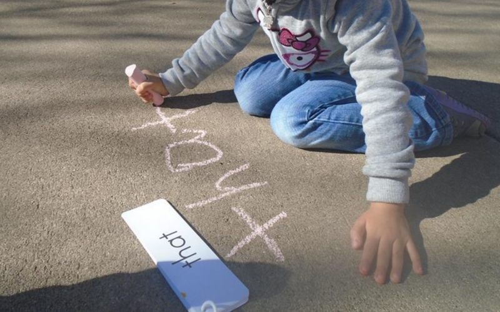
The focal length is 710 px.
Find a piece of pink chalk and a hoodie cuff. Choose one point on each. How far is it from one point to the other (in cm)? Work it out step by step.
Piece of pink chalk: at (141, 79), depth ≈ 139.4 cm
Hoodie cuff: at (388, 190), depth ≈ 107.6 cm
Offset in the image plane ≈ 46.6 cm
Depth offset = 139.4 - 107.6 = 31.8 cm
Distance = √(offset in the image plane² + depth offset²) = √(46.6² + 31.8²) = 56.4 cm
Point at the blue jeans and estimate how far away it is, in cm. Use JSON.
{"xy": [328, 108], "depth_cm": 126.1}
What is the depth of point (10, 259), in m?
1.044
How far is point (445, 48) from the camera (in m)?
1.784
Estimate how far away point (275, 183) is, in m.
1.205
